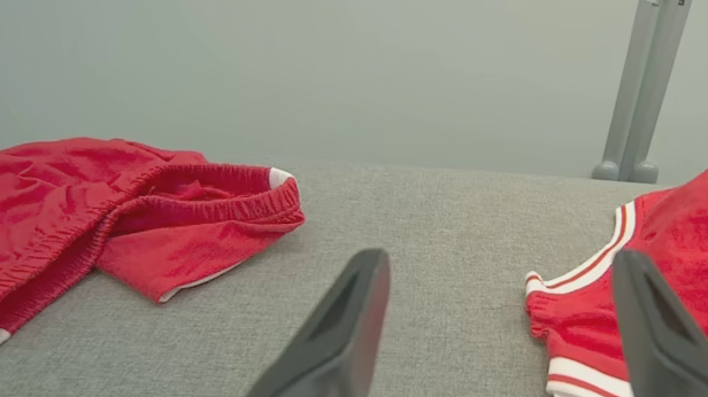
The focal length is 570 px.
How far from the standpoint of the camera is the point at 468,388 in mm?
250

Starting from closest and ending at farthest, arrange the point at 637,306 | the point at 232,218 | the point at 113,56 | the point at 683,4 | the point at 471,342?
the point at 637,306, the point at 471,342, the point at 232,218, the point at 683,4, the point at 113,56

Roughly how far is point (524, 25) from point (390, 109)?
0.198 meters

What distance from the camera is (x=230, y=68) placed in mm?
737

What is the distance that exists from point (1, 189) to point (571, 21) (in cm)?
57.3

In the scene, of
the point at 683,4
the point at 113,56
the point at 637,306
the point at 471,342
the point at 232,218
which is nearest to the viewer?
the point at 637,306

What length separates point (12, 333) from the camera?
302mm

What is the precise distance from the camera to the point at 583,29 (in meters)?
0.649

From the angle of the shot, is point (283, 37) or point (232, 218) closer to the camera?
point (232, 218)

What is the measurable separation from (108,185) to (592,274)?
0.287 metres

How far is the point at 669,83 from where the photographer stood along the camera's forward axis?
0.651m

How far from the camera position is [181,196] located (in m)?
0.352

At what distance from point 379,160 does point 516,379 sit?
542 millimetres

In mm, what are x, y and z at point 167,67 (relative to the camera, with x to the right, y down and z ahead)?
(-215, -156, 746)

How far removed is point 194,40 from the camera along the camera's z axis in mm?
724

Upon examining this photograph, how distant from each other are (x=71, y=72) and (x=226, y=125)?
0.182 meters

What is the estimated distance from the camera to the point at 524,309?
294 mm

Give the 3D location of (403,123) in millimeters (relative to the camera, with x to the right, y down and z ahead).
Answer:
(68, -99, 748)

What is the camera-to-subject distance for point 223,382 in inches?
10.41

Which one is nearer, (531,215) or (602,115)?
(531,215)

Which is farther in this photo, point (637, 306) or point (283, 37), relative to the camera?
point (283, 37)

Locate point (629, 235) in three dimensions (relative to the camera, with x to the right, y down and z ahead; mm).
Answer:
(179, 23, 339)

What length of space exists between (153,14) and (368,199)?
0.436 metres
